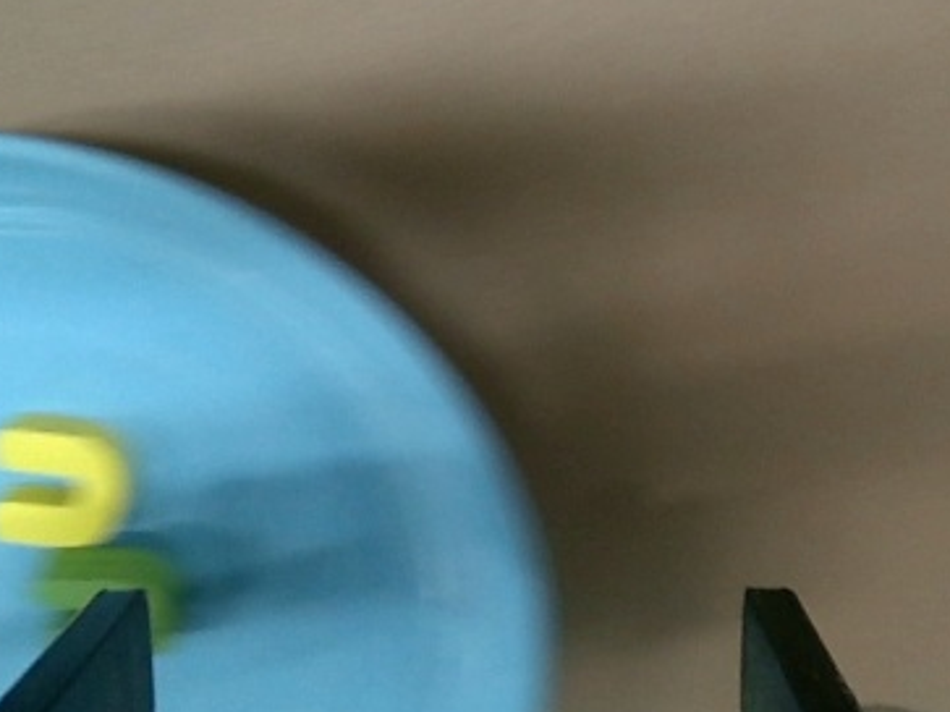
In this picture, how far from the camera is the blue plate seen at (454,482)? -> 18.5 centimetres
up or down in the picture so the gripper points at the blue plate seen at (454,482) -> Up
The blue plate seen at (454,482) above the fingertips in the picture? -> Yes
